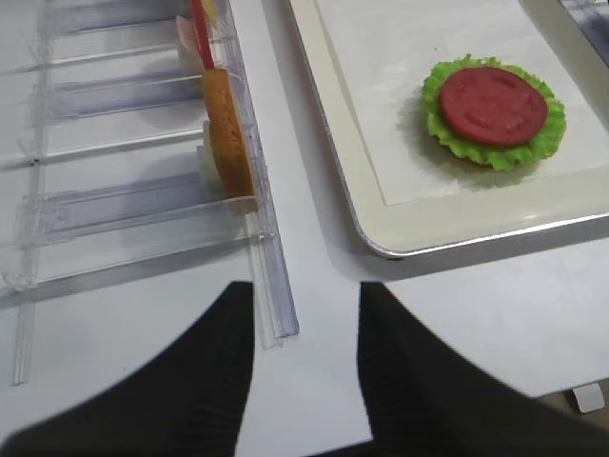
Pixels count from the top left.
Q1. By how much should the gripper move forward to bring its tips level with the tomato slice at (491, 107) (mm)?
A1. 269 mm ahead.

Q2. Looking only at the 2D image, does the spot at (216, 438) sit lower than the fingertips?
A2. Yes.

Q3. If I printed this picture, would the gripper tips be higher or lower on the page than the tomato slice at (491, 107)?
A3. The gripper tips are lower in the picture.

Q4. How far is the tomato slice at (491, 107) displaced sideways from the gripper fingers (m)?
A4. It comes to 0.148 m to the right.

